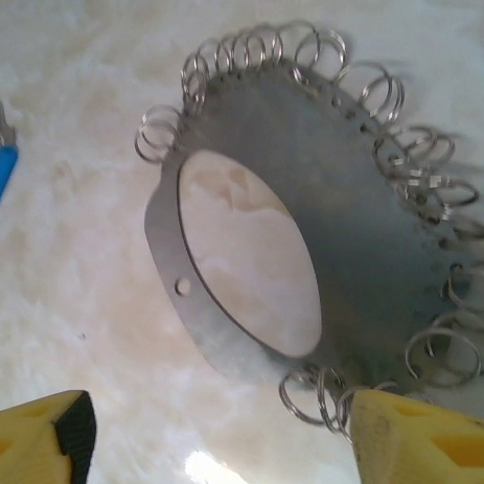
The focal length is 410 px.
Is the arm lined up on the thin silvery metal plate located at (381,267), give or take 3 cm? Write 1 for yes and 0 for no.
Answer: 0
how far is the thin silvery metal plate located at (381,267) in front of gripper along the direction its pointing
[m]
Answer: 0.070
